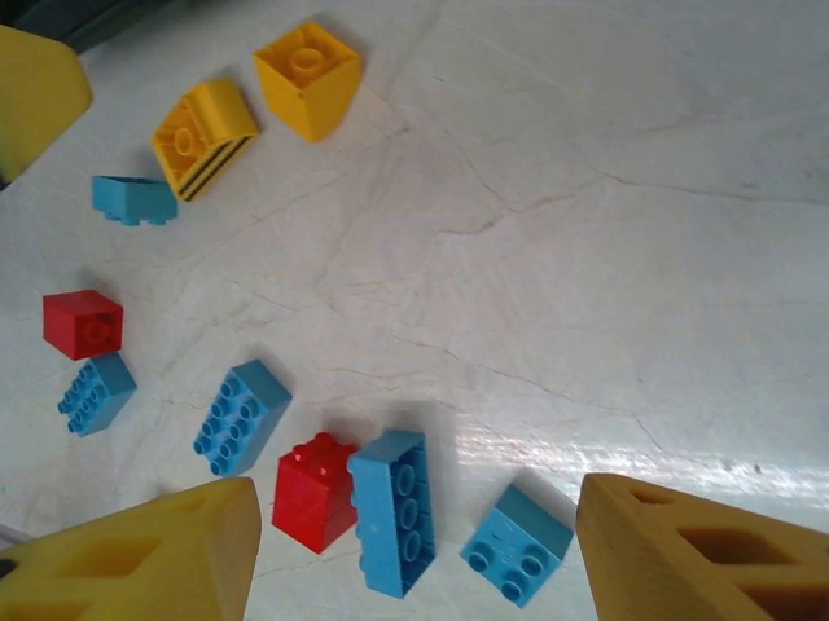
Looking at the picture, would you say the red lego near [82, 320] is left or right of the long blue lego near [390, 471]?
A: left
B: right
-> A
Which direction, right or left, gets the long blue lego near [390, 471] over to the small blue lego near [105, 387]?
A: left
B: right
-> A
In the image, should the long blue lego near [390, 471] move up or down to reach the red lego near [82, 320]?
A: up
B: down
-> A
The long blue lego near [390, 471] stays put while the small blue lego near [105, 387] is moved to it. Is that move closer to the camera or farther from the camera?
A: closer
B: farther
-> A
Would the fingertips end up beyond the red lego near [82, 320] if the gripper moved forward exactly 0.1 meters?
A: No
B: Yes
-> A
